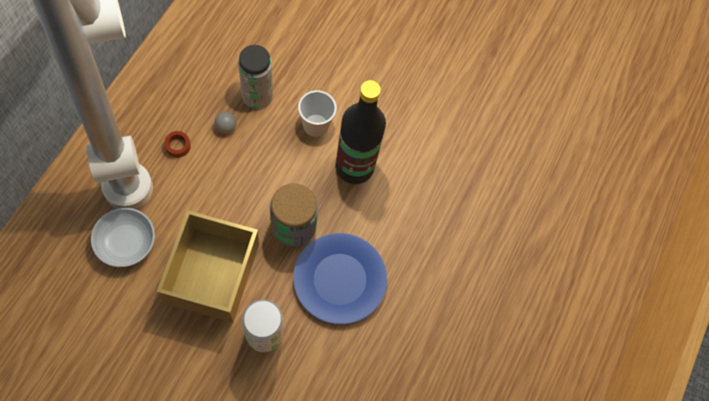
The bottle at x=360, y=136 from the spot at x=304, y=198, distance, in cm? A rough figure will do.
around 15 cm
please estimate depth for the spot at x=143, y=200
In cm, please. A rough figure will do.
around 141 cm
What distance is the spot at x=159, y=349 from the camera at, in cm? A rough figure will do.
around 134 cm
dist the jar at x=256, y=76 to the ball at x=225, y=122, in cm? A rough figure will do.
around 12 cm
